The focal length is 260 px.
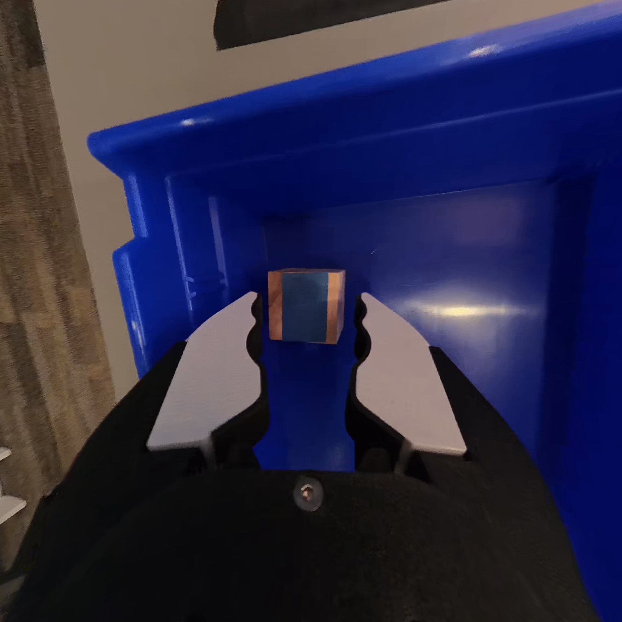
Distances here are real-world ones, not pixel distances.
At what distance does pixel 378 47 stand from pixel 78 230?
1.40 meters

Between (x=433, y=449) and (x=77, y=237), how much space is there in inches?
58.92

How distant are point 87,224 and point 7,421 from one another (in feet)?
6.85

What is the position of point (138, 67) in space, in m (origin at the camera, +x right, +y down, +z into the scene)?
(-0.114, -0.161, 0.173)

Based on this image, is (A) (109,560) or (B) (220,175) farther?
(B) (220,175)

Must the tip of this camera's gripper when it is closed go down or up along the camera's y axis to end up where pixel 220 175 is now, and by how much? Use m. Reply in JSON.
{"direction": "up", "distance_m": 0.047}

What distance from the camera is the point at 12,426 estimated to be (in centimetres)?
145.7

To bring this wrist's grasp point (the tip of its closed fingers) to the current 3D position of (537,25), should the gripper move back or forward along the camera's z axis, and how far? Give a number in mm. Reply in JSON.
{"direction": "back", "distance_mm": 90}

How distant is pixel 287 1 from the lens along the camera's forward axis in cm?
14.8

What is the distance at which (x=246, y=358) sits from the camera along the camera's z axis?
0.279ft

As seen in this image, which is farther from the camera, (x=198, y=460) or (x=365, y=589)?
(x=198, y=460)

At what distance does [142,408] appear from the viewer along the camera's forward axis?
69 millimetres

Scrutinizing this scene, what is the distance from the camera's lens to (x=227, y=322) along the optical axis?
0.10 metres

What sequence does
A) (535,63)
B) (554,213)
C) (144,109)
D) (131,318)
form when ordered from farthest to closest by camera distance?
(144,109) > (554,213) > (131,318) > (535,63)

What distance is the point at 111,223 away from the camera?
7.94 inches

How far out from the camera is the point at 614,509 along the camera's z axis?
0.13m

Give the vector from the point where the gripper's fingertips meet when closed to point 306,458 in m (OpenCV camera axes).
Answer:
(-0.003, 0.126, 0.065)

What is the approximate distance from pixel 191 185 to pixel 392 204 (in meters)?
0.11

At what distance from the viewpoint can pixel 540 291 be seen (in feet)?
0.49

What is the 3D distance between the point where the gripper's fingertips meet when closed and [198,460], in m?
0.10

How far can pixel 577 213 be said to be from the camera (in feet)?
0.46

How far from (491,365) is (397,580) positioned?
16.1 centimetres

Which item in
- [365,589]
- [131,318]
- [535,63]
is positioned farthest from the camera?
[131,318]

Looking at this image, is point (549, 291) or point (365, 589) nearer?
point (365, 589)

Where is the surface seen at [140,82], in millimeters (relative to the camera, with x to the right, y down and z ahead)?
(-114, -153, 174)

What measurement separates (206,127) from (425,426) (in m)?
0.10

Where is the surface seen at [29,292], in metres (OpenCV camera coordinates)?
(-1.326, -0.086, 1.228)
